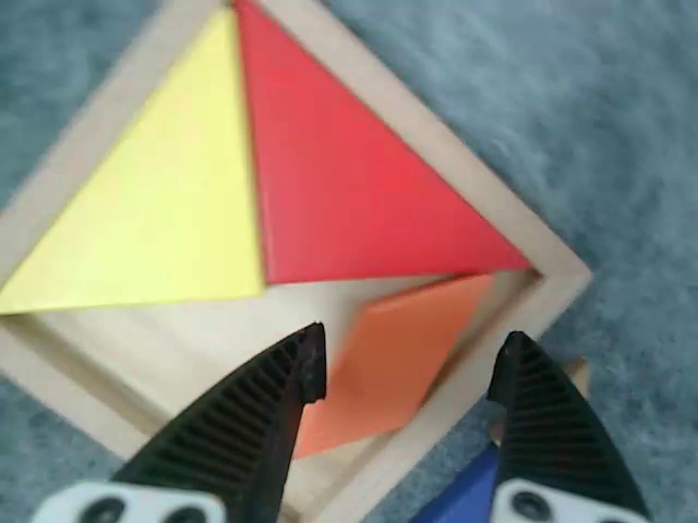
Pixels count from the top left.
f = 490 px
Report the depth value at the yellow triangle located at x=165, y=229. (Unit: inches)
4.8

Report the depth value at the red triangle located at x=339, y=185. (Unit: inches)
4.8

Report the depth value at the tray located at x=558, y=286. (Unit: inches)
5.2

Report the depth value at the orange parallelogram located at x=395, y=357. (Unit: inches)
5.2

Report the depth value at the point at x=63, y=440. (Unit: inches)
5.5

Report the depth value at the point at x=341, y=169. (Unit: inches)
4.8

